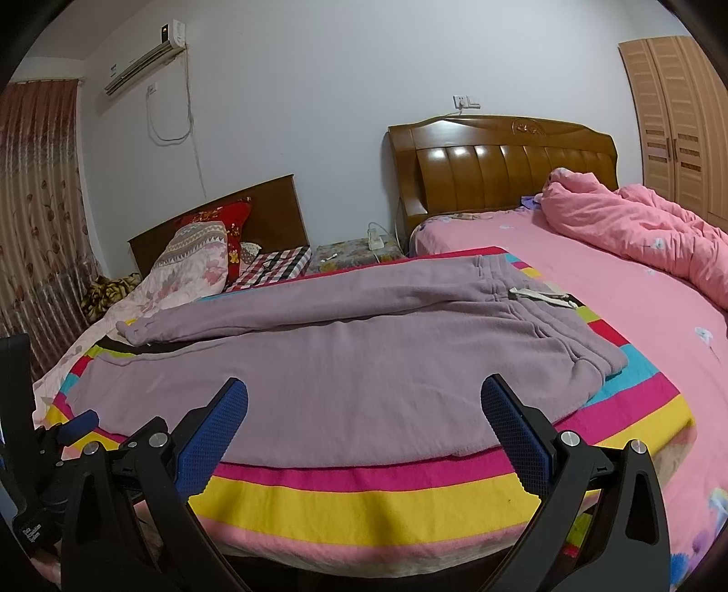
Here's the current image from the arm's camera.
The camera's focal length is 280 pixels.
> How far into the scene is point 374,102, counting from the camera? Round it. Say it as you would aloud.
One hundred thirty-eight centimetres.
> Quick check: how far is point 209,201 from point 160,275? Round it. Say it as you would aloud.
Sixty-two centimetres.
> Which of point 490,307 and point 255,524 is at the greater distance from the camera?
Point 490,307.
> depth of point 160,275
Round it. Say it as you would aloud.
One hundred thirty-two centimetres.
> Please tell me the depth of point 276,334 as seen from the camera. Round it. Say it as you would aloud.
Forty-three centimetres.
